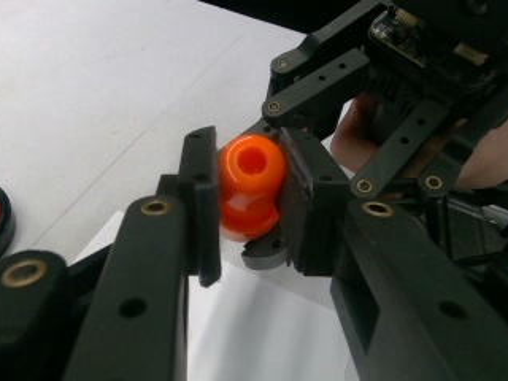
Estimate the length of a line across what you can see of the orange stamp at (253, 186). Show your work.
Physical size ≈ 3.1 cm
Endpoints: (251, 133), (255, 238)
Apparent size = √((255 − 251)² + (238 − 133)²) = 105 px
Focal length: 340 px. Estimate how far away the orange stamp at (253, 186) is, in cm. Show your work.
Distance = focal length × physical size ÷ apparent size = 340 × 3.1 ÷ 105 = 10.0 cm
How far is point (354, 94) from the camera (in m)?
0.144
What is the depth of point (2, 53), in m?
0.303
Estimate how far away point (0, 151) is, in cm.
22.3
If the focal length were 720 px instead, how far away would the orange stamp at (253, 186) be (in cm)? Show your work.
Distance = focal length × physical size ÷ apparent size = 720 × 3.1 ÷ 105 = 21.3 cm
